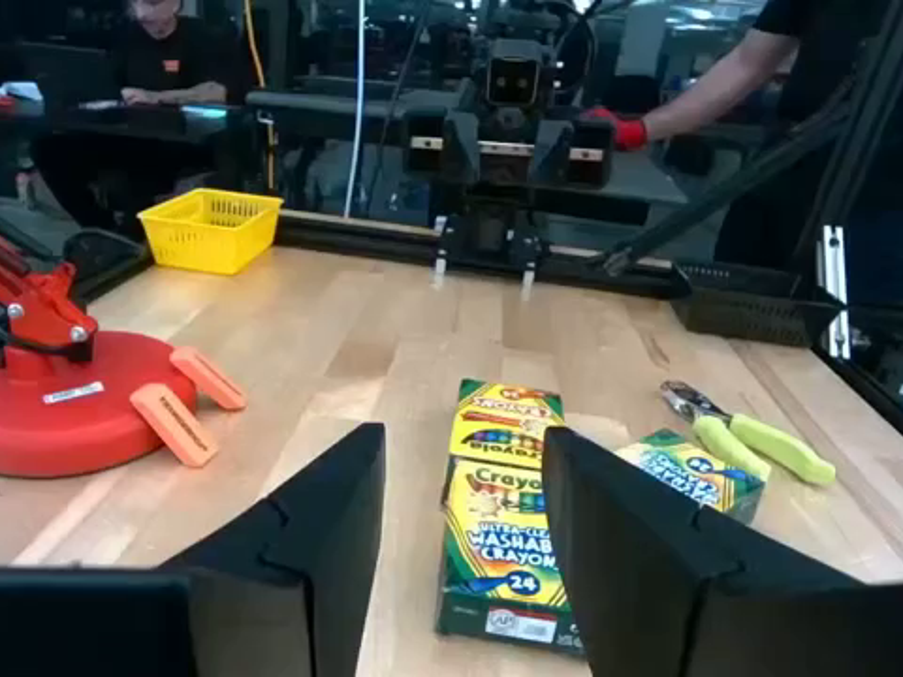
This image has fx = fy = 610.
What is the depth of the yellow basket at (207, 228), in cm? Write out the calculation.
True size ≈ 14.4 cm
Edges: (141, 222), (271, 238)
Apparent size = √((271 - 141)² + (238 - 222)²) = 131 px
Depth = focal length · true size / apparent size = 610 · 14.4 / 131 = 67.1 cm
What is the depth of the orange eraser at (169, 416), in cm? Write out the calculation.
True size ≈ 6.0 cm
Edges: (143, 386), (208, 462)
Apparent size = √((208 - 143)² + (462 - 386)²) = 100 px
Depth = focal length · true size / apparent size = 610 · 6.0 / 100 = 36.6 cm
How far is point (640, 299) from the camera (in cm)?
72.4
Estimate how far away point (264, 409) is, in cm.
43.3
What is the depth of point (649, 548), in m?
0.068
